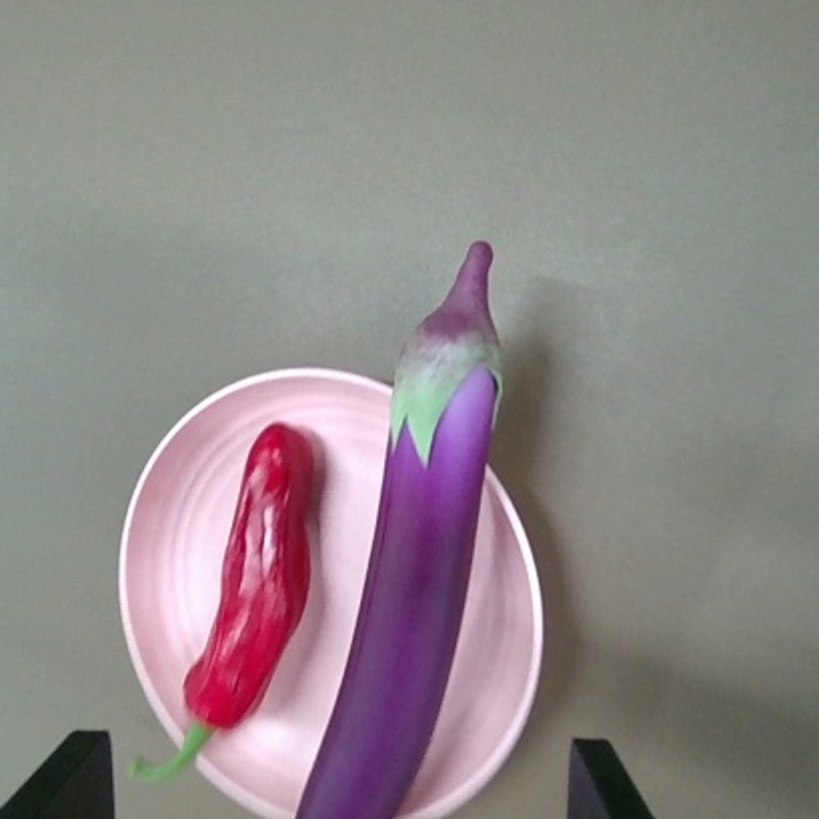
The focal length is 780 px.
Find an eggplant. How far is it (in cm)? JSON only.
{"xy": [405, 603], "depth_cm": 26.7}
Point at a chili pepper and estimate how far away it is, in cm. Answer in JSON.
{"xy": [249, 581], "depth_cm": 32.4}
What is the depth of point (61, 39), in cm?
37.9
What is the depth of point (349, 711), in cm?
28.4
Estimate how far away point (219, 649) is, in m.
0.331
